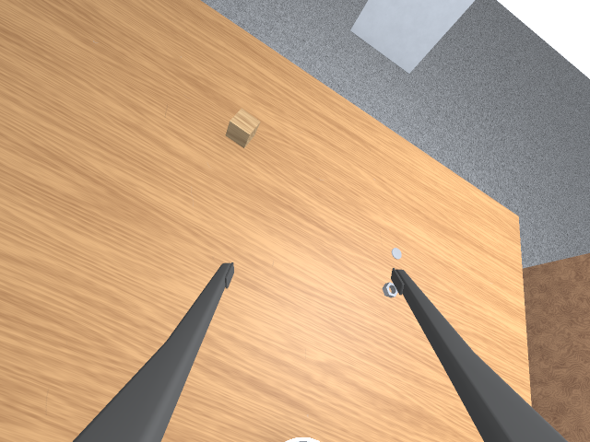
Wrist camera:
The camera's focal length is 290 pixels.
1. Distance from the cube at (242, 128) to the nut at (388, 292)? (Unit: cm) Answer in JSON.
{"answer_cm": 31.5}
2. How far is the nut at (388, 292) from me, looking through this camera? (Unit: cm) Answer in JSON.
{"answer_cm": 42.5}
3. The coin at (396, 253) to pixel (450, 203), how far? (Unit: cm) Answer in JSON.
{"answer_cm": 20.1}
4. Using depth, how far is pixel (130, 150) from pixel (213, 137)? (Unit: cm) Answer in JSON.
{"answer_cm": 10.9}
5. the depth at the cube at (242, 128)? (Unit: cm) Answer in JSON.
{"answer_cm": 40.6}
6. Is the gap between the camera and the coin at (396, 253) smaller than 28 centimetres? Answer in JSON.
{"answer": false}
